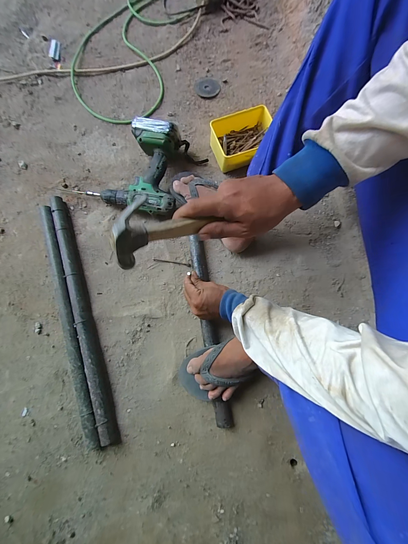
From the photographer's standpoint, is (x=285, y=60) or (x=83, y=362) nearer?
(x=83, y=362)

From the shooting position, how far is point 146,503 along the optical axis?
1.486 feet

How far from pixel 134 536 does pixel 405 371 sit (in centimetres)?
60.6

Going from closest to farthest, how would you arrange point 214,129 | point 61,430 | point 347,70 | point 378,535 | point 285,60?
point 378,535
point 347,70
point 61,430
point 214,129
point 285,60

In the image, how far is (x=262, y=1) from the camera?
72.4 centimetres

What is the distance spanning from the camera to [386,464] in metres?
0.192

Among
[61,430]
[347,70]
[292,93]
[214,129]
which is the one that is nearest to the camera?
[347,70]

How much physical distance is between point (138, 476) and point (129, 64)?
1.095m

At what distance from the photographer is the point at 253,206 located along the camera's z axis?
0.269 metres

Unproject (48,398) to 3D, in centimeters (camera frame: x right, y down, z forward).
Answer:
(-35.2, 28.6, 50.0)

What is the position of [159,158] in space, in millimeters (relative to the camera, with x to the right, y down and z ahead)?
(-112, -284, 553)

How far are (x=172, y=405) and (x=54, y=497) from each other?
0.968 ft

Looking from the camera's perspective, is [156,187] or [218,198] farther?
[156,187]

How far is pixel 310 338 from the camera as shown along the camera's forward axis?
28.4cm

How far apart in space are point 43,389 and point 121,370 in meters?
0.179

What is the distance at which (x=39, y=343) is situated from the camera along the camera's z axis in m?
0.534

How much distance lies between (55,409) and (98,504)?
21.3 centimetres

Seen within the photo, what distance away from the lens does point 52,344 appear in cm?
53.1

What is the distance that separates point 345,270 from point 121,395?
0.607m

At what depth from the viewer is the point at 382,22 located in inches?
10.73

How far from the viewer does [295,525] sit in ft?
1.435

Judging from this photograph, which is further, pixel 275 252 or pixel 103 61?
pixel 103 61

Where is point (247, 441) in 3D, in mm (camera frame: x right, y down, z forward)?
(93, 364, 475)
